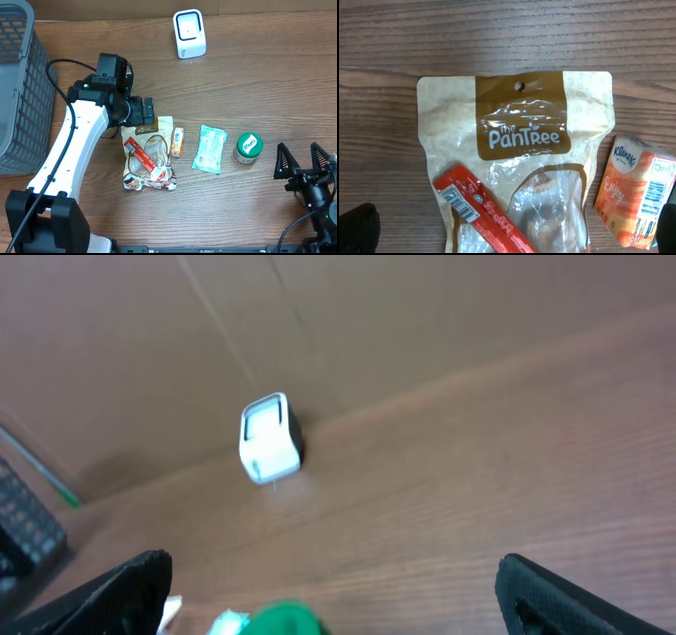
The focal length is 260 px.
<question>What distance separates the orange tissue pack near x=635, y=191 from the red bar near x=493, y=227?
[1] 109 millimetres [2] 72 millimetres</question>
<answer>1</answer>
<question>How far does the orange tissue pack near x=635, y=191 lie from the point of view of this shot?
[1] 359 millimetres [2] 51 millimetres [3] 188 millimetres [4] 98 millimetres</question>
<answer>3</answer>
<question>Please tell me the depth of the red bar near x=493, y=227 as seen from the camera.
[1] 371 millimetres [2] 202 millimetres [3] 110 millimetres</question>
<answer>2</answer>
